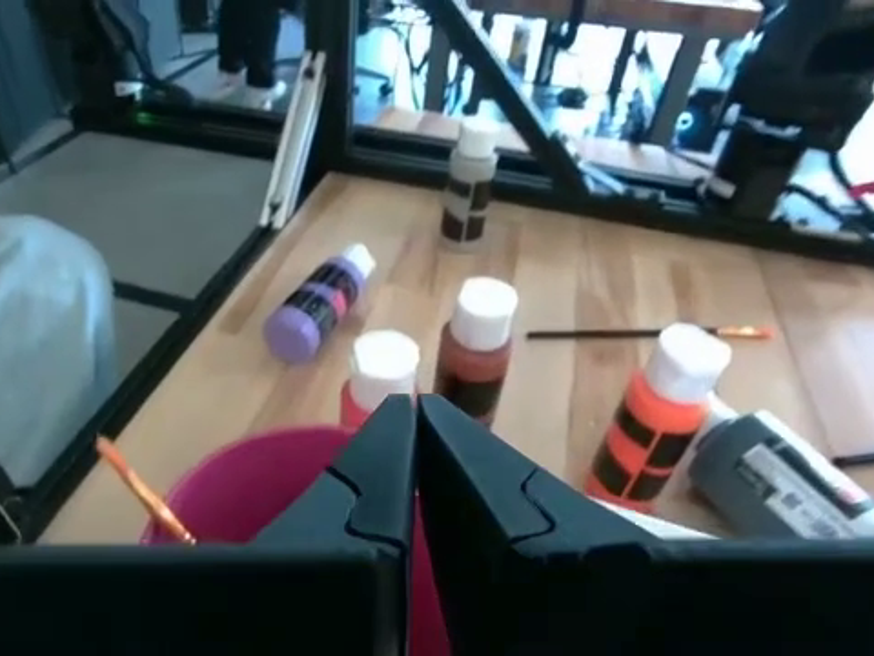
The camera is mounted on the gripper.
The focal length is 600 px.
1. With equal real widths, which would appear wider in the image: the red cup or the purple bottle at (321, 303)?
The red cup
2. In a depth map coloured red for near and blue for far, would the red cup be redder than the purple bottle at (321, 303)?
Yes
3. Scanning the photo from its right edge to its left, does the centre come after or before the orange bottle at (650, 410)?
After
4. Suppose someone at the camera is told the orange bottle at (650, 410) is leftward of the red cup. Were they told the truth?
No
